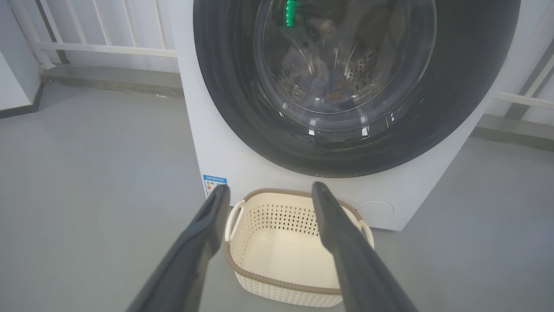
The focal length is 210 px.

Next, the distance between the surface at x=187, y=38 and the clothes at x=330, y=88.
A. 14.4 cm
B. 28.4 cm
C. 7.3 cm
B
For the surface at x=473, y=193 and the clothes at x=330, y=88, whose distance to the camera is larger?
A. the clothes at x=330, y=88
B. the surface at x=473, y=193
B
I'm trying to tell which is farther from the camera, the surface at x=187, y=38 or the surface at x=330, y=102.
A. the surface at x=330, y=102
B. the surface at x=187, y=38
A
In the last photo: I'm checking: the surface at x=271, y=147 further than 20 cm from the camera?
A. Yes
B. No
A
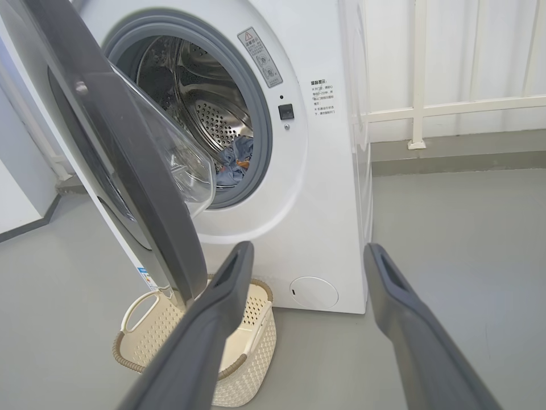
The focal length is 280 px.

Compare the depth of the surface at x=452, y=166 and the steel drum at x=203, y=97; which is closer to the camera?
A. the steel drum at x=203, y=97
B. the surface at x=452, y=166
A
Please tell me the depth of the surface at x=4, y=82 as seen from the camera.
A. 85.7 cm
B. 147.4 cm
B
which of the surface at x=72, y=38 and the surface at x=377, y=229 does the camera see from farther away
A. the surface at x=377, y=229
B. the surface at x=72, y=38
A
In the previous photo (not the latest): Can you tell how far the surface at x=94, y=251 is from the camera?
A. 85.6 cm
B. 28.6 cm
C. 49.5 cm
C
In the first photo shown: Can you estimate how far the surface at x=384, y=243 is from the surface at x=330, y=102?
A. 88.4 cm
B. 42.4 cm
B
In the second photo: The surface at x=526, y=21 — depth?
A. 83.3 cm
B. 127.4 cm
A
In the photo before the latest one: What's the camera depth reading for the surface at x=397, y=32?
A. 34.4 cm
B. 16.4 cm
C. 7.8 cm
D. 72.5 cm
A
